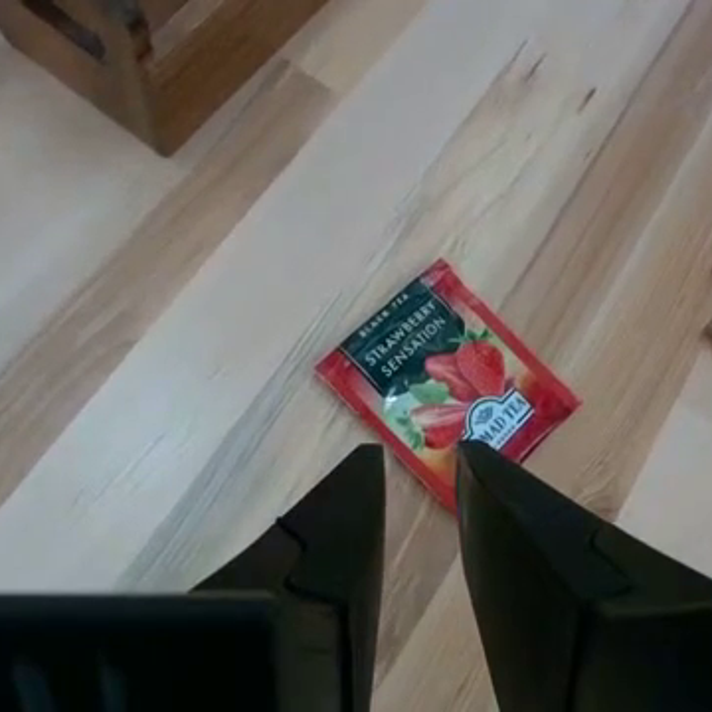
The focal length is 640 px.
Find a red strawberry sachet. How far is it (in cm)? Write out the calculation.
Pixel: (445, 380)
Edge pixels: (376, 313), (516, 458)
Span in pixels = √((516 − 376)² + (458 − 313)²) = 202 px
True span ≈ 7.2 cm
Depth = focal length × true span / span in pixels = 640 × 7.2 / 202 = 22.8 cm
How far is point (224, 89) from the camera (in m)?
0.243
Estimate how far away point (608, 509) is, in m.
0.232
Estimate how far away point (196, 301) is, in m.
0.227
